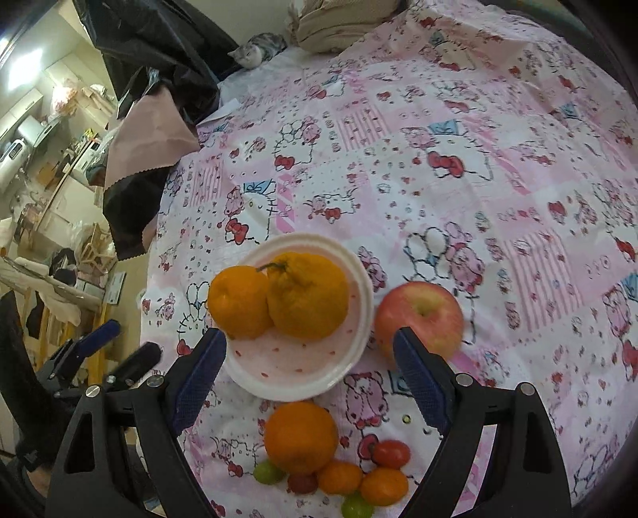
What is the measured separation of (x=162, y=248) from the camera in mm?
451

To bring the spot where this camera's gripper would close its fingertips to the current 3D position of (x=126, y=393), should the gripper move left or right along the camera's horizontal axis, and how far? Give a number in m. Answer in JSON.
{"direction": "left", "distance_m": 0.066}

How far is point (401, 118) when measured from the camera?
13.08 inches

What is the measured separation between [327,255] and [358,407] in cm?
17.4

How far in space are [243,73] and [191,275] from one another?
1.097m

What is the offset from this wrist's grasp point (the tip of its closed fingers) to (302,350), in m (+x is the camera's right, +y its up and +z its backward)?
(-0.009, -0.060, -0.136)

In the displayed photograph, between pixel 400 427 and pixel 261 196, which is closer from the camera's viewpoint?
pixel 400 427

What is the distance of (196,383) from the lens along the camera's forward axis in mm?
80

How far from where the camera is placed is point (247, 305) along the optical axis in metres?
0.245

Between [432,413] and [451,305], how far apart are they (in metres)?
0.132

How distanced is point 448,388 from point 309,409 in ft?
0.548

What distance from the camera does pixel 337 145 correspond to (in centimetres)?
37.7

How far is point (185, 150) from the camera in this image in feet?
1.727

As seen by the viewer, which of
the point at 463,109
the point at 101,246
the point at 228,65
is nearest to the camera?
the point at 463,109

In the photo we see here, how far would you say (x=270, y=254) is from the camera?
12.56 inches

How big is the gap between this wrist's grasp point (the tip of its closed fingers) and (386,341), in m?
0.087

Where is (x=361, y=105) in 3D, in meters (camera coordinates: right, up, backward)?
(0.099, 0.302, -0.387)

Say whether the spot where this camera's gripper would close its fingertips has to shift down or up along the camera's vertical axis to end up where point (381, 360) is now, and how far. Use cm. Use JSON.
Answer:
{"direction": "down", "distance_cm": 5.9}

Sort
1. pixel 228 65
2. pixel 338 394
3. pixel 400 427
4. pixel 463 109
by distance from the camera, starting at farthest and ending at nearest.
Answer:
pixel 228 65
pixel 463 109
pixel 338 394
pixel 400 427

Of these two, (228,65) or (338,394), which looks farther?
(228,65)

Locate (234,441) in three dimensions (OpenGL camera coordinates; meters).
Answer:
(-0.092, -0.218, -0.236)

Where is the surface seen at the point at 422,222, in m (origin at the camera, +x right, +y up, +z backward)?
(0.134, 0.050, -0.265)

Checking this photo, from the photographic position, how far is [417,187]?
11.13 inches

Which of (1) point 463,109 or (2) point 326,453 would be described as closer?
(2) point 326,453

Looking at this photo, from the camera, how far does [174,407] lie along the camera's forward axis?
61 millimetres

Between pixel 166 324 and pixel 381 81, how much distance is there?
0.627 meters

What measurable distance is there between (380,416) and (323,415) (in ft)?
0.190
